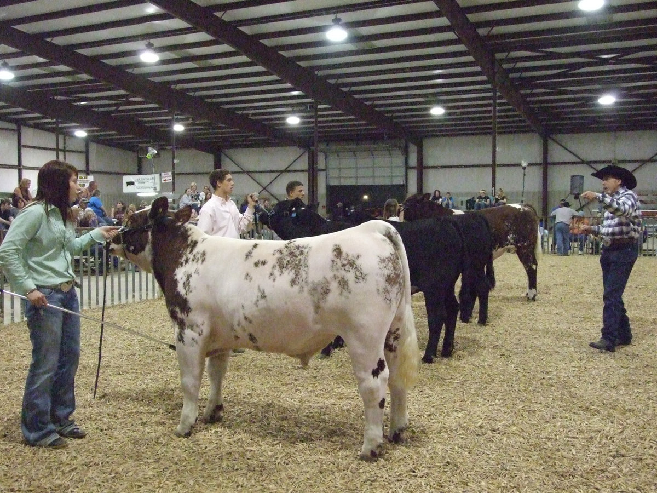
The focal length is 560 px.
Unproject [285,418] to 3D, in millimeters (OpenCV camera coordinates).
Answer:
(-304, 1213, 3953)

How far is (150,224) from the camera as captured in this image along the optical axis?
3.84 meters

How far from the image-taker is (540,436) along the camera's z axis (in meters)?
3.63

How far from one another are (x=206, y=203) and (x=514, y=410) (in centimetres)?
329

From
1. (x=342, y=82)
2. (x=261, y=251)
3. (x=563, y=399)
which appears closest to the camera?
(x=261, y=251)

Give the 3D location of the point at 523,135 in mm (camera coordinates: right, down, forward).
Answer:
(8473, -4827, 24359)

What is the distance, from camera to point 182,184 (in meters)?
30.1

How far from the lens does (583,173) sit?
23.5m

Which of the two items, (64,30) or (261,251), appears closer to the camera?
(261,251)

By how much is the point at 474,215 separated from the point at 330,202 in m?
20.6

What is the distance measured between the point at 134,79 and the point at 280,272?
1476 cm

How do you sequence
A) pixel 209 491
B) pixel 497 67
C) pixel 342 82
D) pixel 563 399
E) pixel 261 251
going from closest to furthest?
pixel 209 491
pixel 261 251
pixel 563 399
pixel 497 67
pixel 342 82

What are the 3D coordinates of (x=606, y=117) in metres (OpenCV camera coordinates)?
(10.85, -5.03, 21.84)

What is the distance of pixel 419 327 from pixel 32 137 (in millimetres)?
24287

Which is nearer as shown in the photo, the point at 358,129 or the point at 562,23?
the point at 562,23

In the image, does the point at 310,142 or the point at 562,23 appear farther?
the point at 310,142

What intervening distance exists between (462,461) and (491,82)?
13.2 metres

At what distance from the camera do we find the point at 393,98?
19594mm

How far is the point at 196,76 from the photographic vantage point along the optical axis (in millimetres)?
16922

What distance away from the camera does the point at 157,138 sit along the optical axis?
2491cm

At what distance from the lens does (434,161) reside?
83.9 ft

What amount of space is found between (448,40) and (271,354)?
1068 cm

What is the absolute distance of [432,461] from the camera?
3254 millimetres
